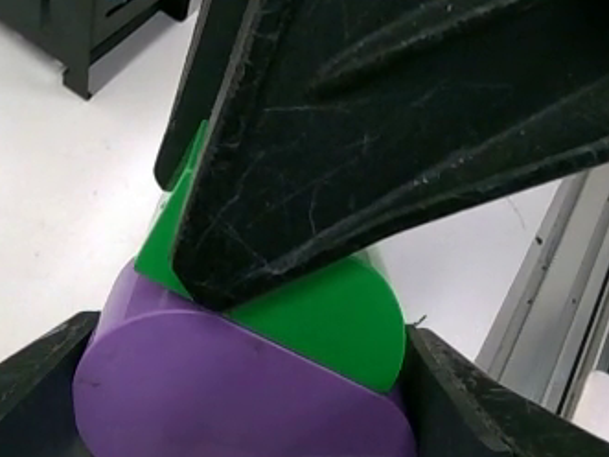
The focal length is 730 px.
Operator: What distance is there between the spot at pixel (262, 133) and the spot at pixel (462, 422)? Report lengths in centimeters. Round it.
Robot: 5 cm
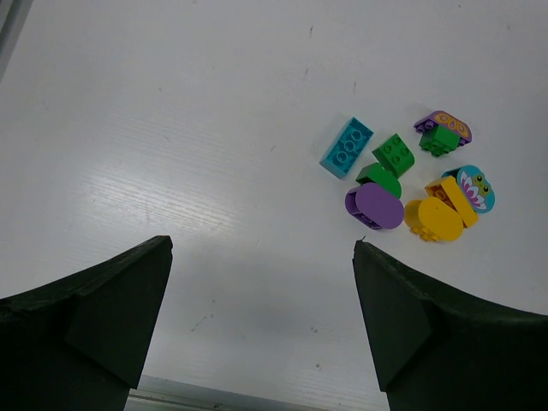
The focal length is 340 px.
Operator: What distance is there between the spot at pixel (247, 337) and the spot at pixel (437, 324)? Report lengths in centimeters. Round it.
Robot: 32 cm
